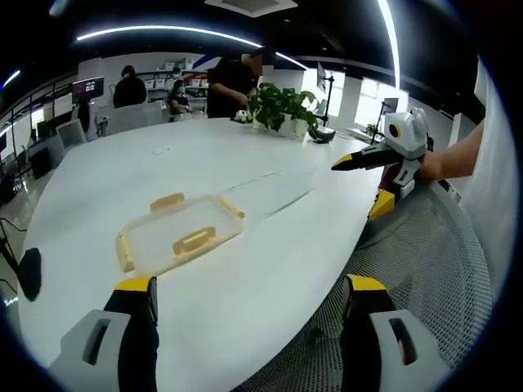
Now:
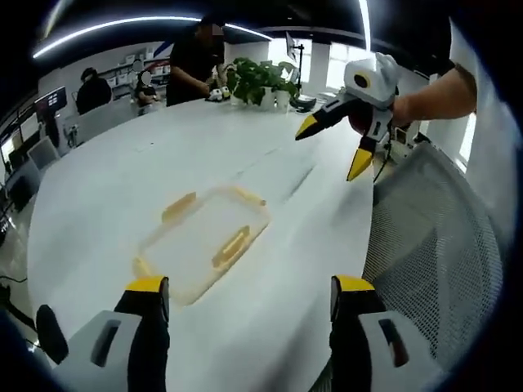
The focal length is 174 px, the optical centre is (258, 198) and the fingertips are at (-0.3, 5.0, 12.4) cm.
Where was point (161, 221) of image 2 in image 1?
[149, 211]
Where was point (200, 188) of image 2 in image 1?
[194, 193]
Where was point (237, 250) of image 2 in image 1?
[199, 245]
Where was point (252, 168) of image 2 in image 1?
[247, 185]
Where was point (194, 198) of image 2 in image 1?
[181, 197]
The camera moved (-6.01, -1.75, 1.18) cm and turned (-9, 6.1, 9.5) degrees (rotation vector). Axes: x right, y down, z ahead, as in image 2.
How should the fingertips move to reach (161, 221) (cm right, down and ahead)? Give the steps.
Same point in image 1: (149, 211)
Lens distortion: too large to triangulate
Depth by eye ≈ 22.2 cm
Right of the camera ≈ -14.1 cm
Down from the camera ≈ 3.4 cm
Offset = (right, down, depth) − fingertips = (-14.1, 3.4, 22.2) − (-0.3, 5.0, 12.4) = (-13.8, -1.6, 9.8) cm
Is that point where the fingertips would close? no
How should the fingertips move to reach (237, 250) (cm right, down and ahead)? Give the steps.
Same point in image 1: (199, 245)
Lens distortion: small
Corrected for the turn = (199, 245) rotated by (9, -6.1, -9.5) degrees = (187, 229)
Shift in x = 187 − 237 = -50 px
Pixels from centre = 187 − 258 = -71 px
Depth = (focal length × move right − pixels from centre × move ahead) ÷ shift = (174 × (-6.01) − (-71) × 1.18) ÷ (-50) = (-1045.74 − (-83.78)) ÷ (-50) = -961.96 ÷ (-50) = 19.2 cm
Right of the camera ≈ -2.4 cm
Down from the camera ≈ 6.0 cm
Offset = (right, down, depth) − fingertips = (-2.4, 6.0, 19.2) − (-0.3, 5.0, 12.4) = (-2.1, 1.0, 6.8) cm
Is that point where the fingertips would close? no
